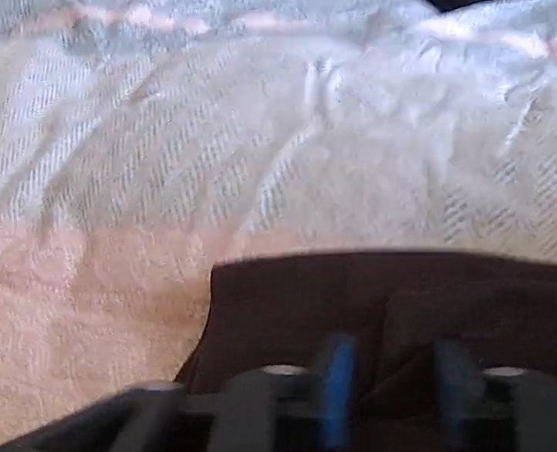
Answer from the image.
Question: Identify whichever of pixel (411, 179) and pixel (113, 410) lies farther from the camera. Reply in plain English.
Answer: Pixel (411, 179) is farther.

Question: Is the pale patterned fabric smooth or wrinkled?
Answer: Wrinkled

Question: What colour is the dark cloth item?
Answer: Brown

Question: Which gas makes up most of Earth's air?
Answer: Nitrogen

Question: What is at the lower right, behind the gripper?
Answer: It is a dark piece of fabric, possibly a garment.

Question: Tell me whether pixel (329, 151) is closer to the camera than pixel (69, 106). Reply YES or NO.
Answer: YES

